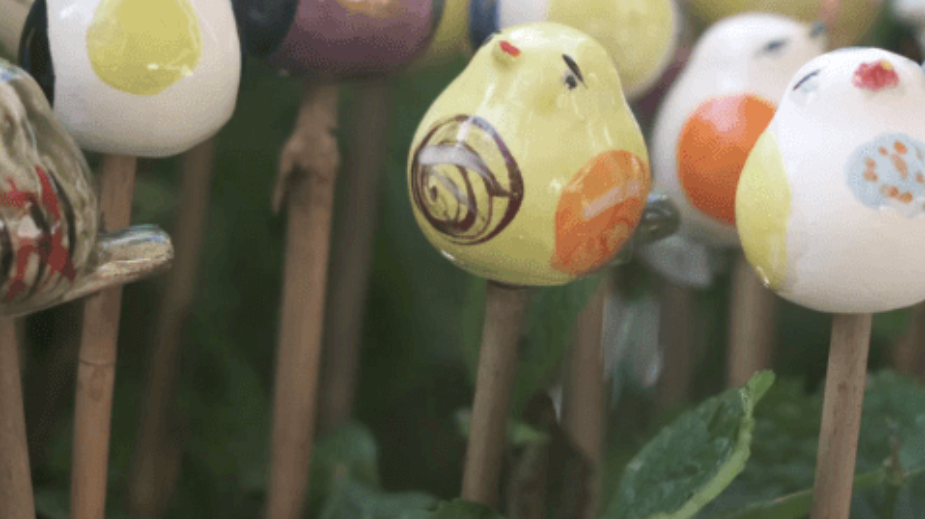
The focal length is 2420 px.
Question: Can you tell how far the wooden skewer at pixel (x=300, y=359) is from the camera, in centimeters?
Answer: The wooden skewer at pixel (x=300, y=359) sits 52.4 cm from the camera.

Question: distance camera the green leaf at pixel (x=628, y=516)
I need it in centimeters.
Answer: Measured from the camera, the green leaf at pixel (x=628, y=516) is 46.8 cm away.

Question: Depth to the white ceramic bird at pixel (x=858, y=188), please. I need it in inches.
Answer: From where the picture was taken, the white ceramic bird at pixel (x=858, y=188) is about 17.4 in away.

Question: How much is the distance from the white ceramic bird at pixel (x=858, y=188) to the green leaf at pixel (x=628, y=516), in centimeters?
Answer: The vector from the white ceramic bird at pixel (x=858, y=188) to the green leaf at pixel (x=628, y=516) has a length of 8.2 cm.

